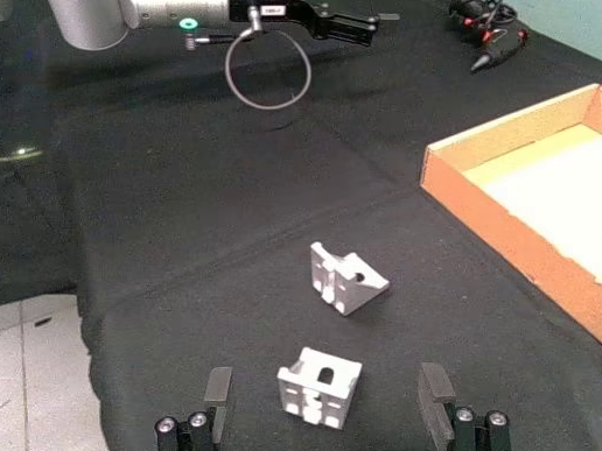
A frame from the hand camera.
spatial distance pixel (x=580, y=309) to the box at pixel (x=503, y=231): 2.7 inches.
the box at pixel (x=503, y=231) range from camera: 12.6 inches.
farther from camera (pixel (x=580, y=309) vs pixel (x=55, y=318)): Pixel (x=55, y=318).
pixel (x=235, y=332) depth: 11.4 inches.
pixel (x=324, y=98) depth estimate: 19.3 inches.
